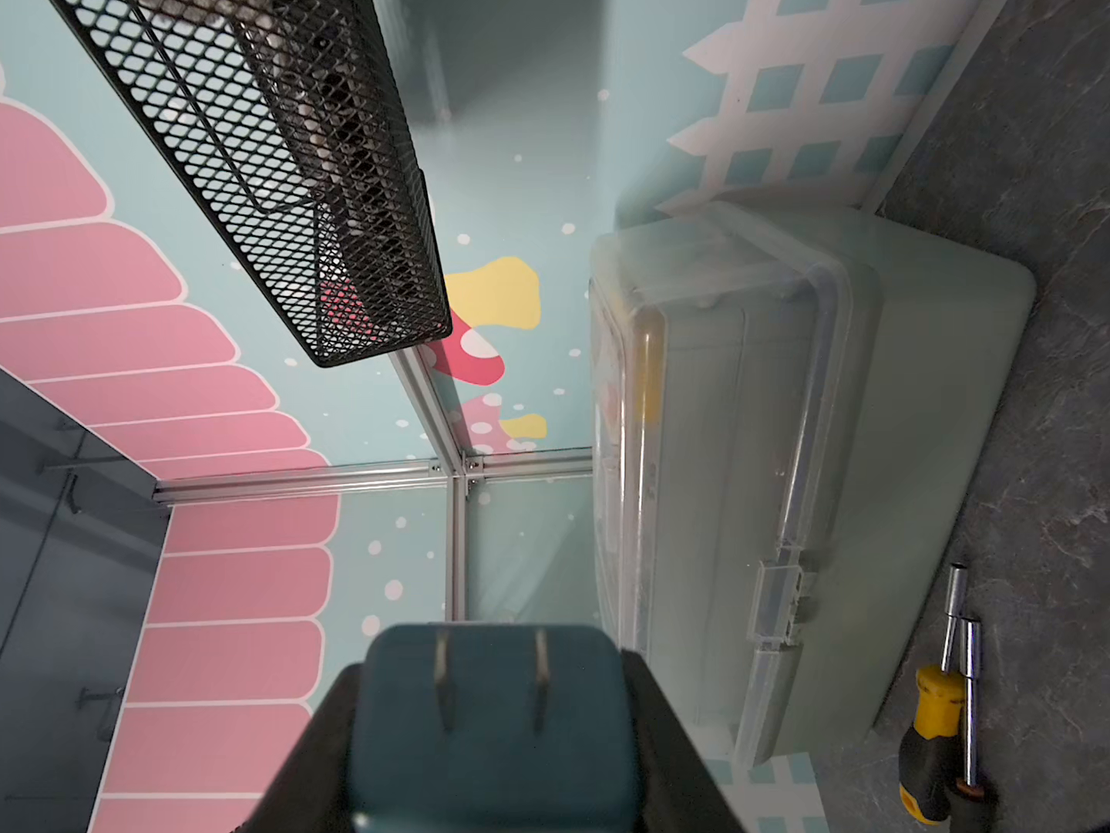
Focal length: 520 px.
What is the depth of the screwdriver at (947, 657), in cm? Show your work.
Real span ≈ 17.5 cm
Edges: (917, 818), (964, 567)
Apparent span = sqrt((964 - 917)^2 + (818 - 567)^2) = 255 px
Distance from the camera = focal length * real span / apparent span = 520 * 17.5 / 255 = 35.7 cm
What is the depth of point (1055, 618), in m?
0.284
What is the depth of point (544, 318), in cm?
57.9
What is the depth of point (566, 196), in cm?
44.5
